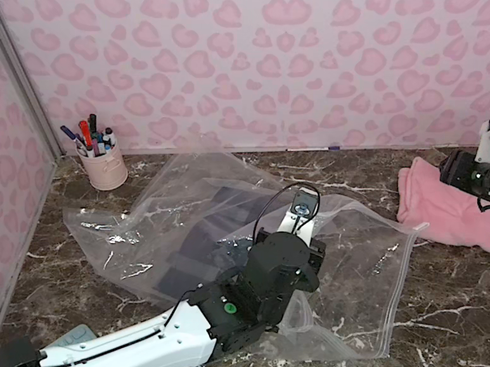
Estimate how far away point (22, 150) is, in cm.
112.9
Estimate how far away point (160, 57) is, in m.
1.071
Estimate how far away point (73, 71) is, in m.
1.093
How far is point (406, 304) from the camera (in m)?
0.958
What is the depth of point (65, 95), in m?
1.140
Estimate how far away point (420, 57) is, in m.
1.078
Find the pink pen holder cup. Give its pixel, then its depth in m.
(109, 170), 1.104 m
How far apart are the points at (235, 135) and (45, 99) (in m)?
0.471
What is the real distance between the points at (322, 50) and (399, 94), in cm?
23.1
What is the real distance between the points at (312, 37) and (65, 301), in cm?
76.4
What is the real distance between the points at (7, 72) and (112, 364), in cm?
83.1
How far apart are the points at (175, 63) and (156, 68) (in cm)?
4.9
